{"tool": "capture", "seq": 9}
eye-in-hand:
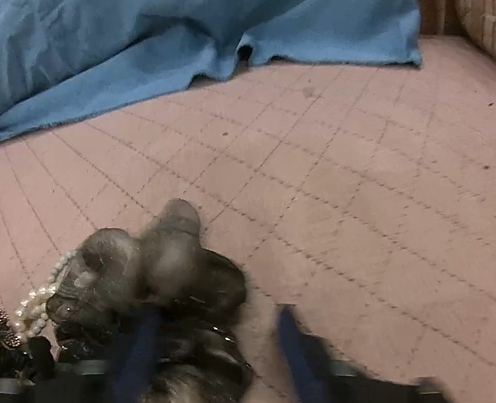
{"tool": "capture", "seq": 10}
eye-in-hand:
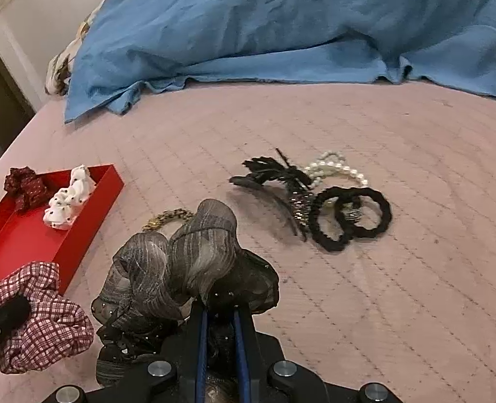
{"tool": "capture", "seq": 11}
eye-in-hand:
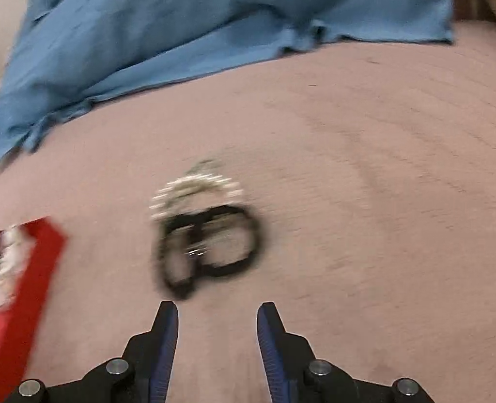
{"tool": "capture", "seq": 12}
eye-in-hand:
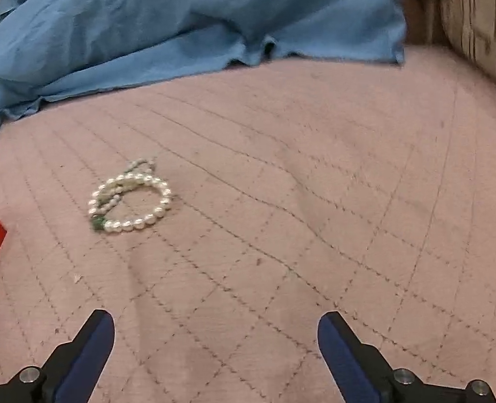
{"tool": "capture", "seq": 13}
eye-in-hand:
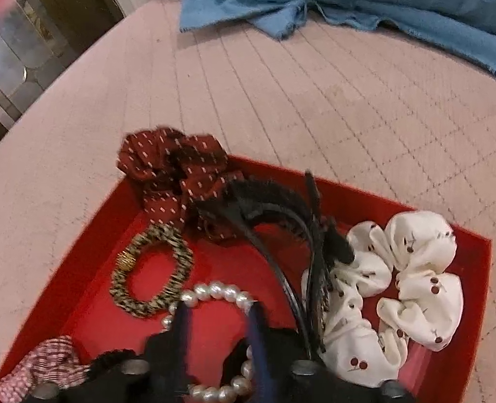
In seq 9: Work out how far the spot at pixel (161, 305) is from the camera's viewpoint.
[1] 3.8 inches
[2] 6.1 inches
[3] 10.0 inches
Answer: 1
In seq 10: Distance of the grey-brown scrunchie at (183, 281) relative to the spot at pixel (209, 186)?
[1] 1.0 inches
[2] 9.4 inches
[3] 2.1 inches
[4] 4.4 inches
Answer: 2
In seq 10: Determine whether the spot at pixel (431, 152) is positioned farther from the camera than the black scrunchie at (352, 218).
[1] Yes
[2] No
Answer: 1
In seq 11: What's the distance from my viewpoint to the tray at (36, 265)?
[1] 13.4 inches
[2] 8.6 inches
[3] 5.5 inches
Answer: 2
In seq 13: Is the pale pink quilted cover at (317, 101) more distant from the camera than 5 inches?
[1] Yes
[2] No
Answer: 1
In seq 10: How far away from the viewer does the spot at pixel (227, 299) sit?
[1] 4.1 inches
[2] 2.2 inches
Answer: 1
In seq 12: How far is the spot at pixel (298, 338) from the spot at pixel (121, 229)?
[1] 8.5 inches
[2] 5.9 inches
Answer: 2
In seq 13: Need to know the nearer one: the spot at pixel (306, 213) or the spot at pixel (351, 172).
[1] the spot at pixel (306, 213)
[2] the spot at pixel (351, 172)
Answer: 1
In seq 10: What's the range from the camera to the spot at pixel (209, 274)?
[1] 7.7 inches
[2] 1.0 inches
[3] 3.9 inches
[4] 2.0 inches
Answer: 3
